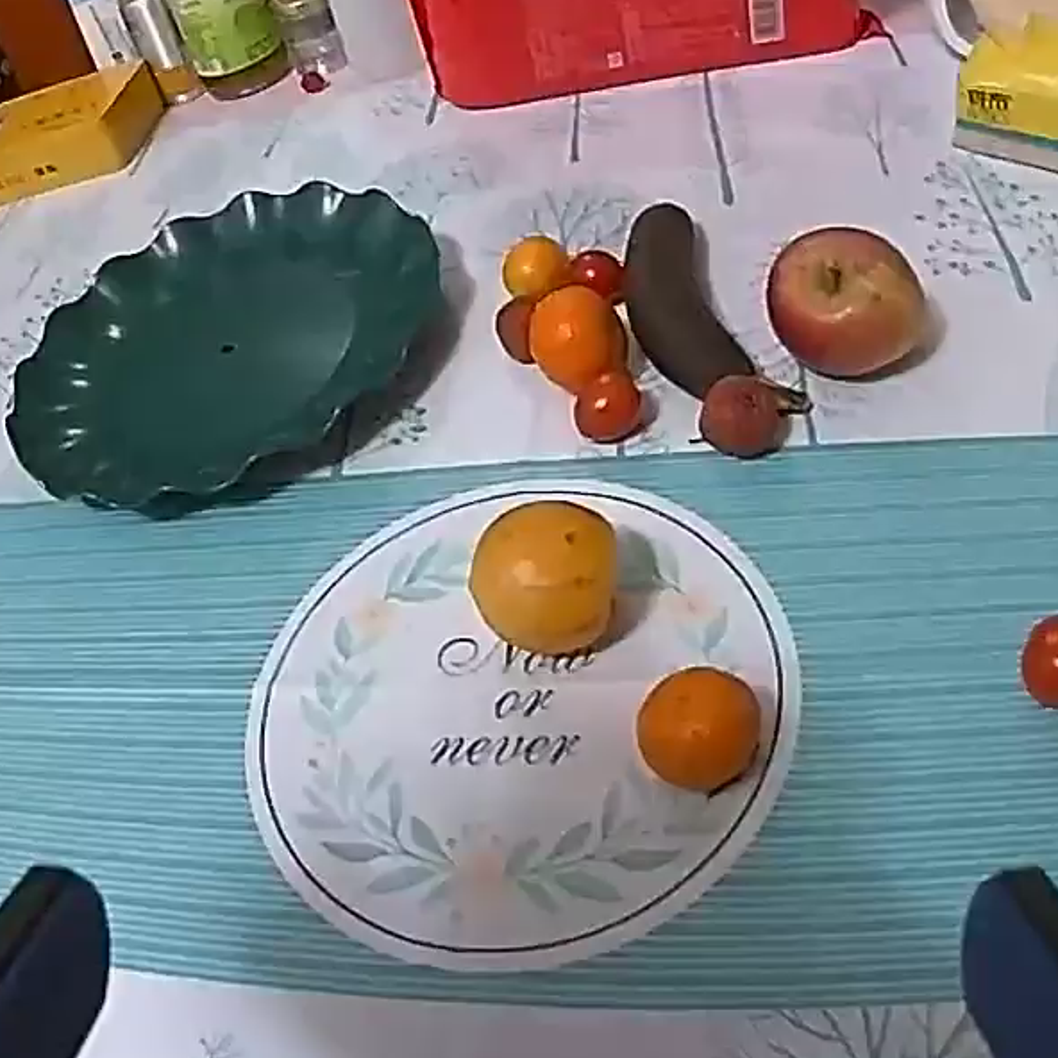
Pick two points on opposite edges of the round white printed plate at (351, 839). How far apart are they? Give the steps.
Real size ≈ 20.9 cm
Opposite edges: (245, 724), (797, 724)
Size in the image = 797 - 245 = 552 px
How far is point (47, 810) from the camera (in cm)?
40.5
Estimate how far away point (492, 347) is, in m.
0.523
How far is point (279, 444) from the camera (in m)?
0.491
